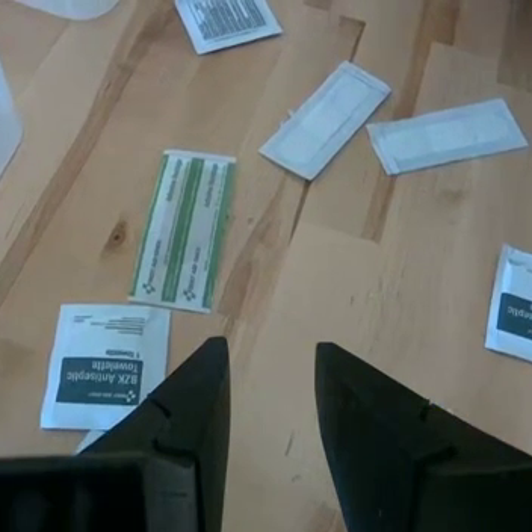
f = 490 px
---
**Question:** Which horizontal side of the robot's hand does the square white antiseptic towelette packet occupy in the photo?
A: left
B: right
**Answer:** A

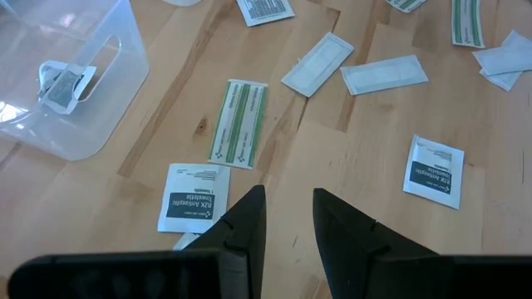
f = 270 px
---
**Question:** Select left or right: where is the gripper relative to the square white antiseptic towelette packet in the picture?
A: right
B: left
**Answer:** B

